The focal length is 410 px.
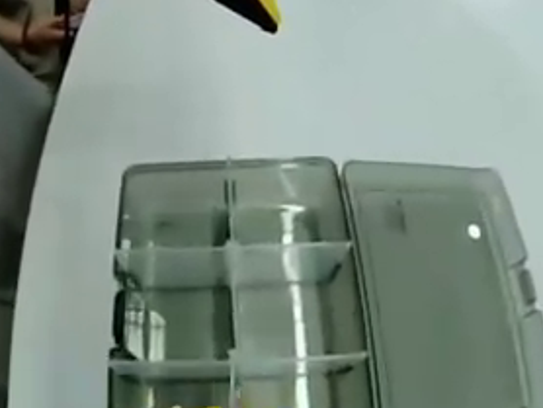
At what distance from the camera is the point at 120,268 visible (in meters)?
0.18

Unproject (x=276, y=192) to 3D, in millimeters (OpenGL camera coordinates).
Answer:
(3, 7, -239)

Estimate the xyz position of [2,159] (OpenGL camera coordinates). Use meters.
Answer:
(-0.192, 0.035, -0.252)

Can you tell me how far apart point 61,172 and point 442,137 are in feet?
0.92

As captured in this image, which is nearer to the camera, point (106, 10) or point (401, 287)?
point (401, 287)

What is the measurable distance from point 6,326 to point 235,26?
308mm

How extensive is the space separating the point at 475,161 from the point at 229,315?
216 mm

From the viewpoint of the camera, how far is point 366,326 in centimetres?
18.1

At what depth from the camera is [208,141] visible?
280 mm

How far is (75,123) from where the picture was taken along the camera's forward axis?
0.931 ft

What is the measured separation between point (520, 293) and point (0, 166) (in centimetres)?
35.3

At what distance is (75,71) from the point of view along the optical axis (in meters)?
0.31

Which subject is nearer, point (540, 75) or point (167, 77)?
point (167, 77)

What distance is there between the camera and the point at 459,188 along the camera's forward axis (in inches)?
9.56

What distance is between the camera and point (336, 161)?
27.9 cm

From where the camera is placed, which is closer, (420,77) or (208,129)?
(208,129)

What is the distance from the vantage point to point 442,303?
0.681 feet

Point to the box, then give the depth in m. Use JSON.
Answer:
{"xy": [172, 204], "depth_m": 0.237}
